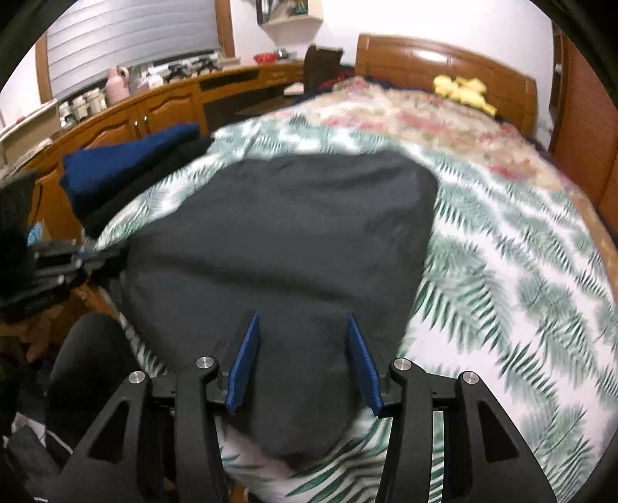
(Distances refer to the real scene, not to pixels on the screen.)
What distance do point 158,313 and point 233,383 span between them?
0.343 feet

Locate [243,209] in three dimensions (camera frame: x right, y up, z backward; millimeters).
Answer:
(-52, 41, -202)

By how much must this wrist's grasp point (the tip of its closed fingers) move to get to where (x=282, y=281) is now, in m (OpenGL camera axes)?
(-0.014, 0.021, -0.021)

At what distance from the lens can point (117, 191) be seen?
1.143 ft

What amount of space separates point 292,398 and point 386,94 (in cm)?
158.6

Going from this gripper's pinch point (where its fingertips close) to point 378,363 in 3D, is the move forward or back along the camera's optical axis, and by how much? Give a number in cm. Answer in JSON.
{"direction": "back", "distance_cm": 5.1}

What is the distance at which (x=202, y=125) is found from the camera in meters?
1.120

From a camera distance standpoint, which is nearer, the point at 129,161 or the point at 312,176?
the point at 312,176

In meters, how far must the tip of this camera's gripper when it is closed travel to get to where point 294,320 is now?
0.008

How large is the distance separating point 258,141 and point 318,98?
0.772m

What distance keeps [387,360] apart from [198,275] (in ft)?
0.429

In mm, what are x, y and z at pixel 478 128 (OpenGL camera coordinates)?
(926, 673, -855)

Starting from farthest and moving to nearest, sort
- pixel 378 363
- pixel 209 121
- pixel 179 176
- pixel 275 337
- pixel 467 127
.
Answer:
1. pixel 209 121
2. pixel 467 127
3. pixel 179 176
4. pixel 275 337
5. pixel 378 363

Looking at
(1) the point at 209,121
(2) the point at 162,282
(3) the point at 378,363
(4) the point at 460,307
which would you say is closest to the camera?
(3) the point at 378,363

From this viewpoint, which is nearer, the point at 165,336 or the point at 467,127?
the point at 165,336

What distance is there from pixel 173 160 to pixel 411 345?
0.532 m

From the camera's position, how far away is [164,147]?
397 mm

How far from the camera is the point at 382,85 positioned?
1260mm

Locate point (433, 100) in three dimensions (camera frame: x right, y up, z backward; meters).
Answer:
(0.820, 0.973, -1.079)

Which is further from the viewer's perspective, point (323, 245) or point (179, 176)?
point (179, 176)

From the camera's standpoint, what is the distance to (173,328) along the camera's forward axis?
131mm

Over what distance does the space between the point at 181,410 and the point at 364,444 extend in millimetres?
141

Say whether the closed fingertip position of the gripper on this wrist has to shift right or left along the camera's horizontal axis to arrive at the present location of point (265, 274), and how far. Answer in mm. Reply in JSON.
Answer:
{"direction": "left", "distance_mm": 25}

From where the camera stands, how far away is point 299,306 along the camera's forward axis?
0.463 feet

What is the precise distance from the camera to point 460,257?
258 millimetres

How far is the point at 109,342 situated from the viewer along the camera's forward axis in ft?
0.597

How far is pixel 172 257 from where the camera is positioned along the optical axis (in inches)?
6.44
